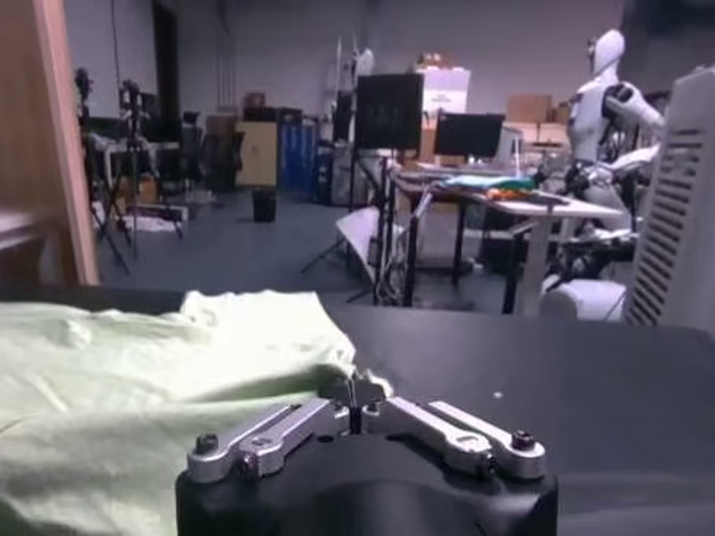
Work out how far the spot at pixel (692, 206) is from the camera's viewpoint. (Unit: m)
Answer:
0.987 m
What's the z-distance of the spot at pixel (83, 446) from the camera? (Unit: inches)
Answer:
9.8 in
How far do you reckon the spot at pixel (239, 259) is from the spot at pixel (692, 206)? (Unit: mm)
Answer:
3111 mm
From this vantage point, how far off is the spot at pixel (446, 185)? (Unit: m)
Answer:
1.944 m
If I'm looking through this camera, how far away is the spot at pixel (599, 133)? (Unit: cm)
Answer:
245.7 cm
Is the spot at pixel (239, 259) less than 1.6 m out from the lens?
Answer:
No
